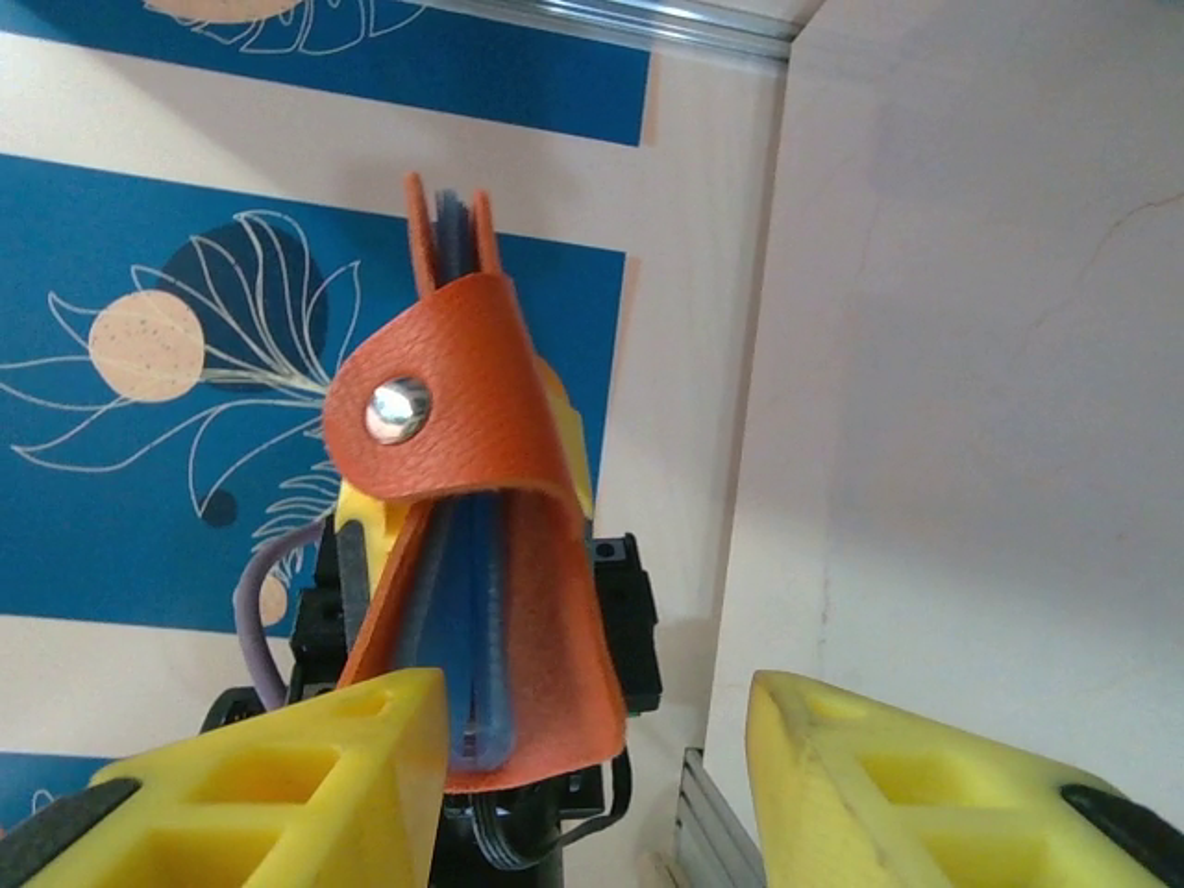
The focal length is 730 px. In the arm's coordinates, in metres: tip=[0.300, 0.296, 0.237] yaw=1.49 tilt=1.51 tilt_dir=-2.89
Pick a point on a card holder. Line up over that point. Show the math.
Card holder: pixel (485, 557)
Spot straight below the gripper: right of the picture
Error right in the picture ≈ -0.005 m
Error up in the picture ≈ 0.025 m
Picture right, in the arm's axes = (cos(yaw), sin(yaw)) = (cos(1.49), sin(1.49)) = (0.081, 0.997)
Picture up, in the arm's axes = (-sin(yaw), cos(yaw)) = (-0.997, 0.081)
Move = error right × picture right + error up × picture up = -0.005 × (0.081, 0.997) + 0.025 × (-0.997, 0.081) = (-0.025, -0.003) m
New position = tip + move = (0.300, 0.296) + (-0.025, -0.003) = (0.275, 0.293) m
Distance to move = √((-0.025)² + (-0.003)²) = 0.025 m
Lined up before the move (within 0.02 m)? 0.025 ≥ 0.02, so no
